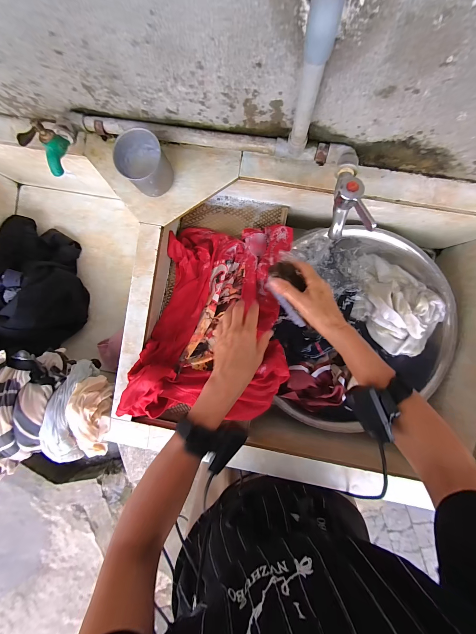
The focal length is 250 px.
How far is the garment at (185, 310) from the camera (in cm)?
45.0
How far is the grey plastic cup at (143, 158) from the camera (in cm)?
39.6
